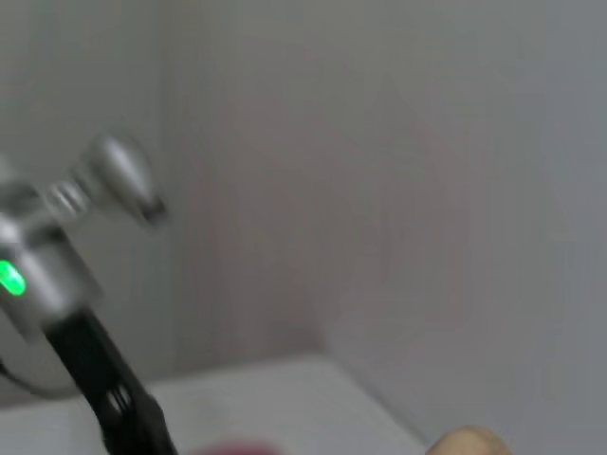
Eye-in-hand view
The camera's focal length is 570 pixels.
[INFO] point column 302, row 305 camera range: 84 centimeters
[INFO] nearer of point column 333, row 393 and point column 402, row 140: Point column 402, row 140
[INFO] depth reading for point column 342, row 175: 72 centimeters
[INFO] point column 434, row 354 depth value: 60 centimeters
[INFO] direct distance point column 302, row 305–point column 383, row 289: 20 centimeters
[INFO] point column 38, row 100 camera depth: 116 centimeters
[INFO] depth at point column 383, row 289: 67 centimeters
